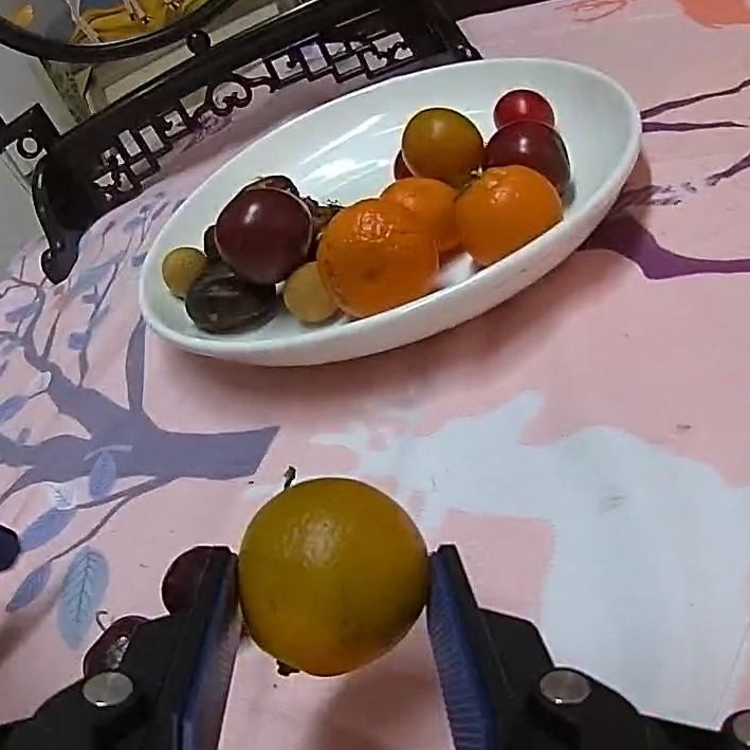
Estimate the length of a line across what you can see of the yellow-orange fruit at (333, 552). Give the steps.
Real span: about 3.8 cm
Edge pixels: (332, 477), (337, 676)
Span in the image = sqrt((337 - 332)^2 + (676 - 477)^2) = 199 px
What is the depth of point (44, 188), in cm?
49.8
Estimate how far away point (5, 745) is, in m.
0.070
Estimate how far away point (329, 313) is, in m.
0.263
